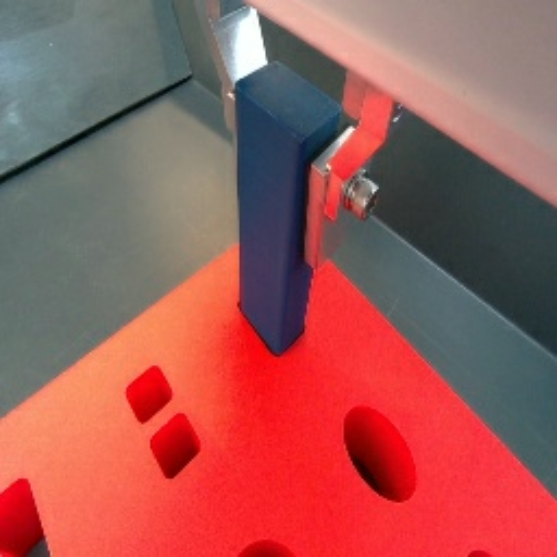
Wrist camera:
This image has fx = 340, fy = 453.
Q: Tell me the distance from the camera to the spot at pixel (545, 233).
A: 22.8 centimetres
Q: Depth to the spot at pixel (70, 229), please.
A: 28.5 centimetres
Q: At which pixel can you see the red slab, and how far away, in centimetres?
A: (240, 447), 15.6 centimetres
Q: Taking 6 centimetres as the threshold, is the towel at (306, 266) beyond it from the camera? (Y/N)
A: The camera can't see the towel from here.
